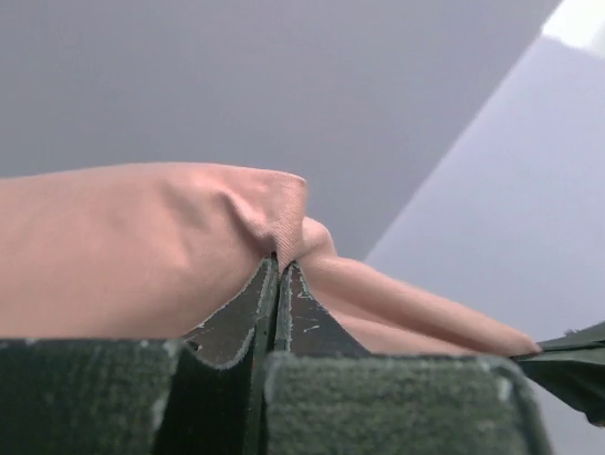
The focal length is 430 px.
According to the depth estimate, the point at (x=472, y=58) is 85.4 cm from the camera.
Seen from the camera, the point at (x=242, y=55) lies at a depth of 63.8 cm.
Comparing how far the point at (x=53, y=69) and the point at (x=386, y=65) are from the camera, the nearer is the point at (x=53, y=69).
